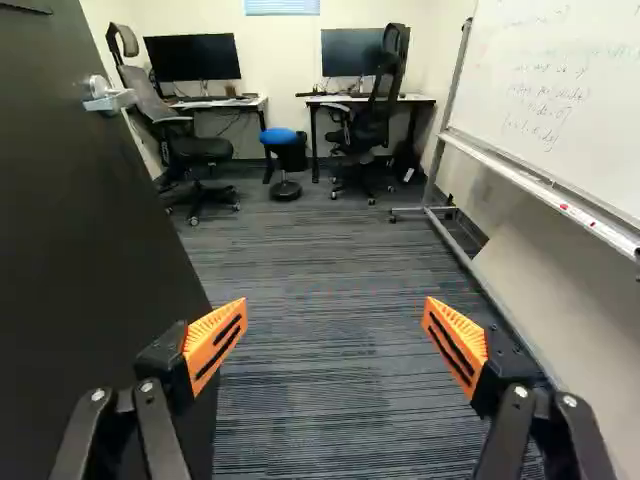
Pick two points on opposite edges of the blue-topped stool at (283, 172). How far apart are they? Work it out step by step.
Physical span ~ 61.5 cm
Opposite edges: (283, 128), (283, 200)
Span in pixels = 200 - 128 = 72 px
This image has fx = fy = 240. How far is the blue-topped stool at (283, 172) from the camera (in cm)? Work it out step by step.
Distance = focal length * physical span / span in pixels = 240 * 61.5 / 72 = 205.0 cm
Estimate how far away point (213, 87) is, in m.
2.519
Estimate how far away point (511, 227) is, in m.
1.234
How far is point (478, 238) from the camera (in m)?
1.706
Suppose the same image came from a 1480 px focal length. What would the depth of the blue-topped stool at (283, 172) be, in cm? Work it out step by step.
Distance = focal length * physical span / span in pixels = 1480 * 61.5 / 72 = 1264.2 cm
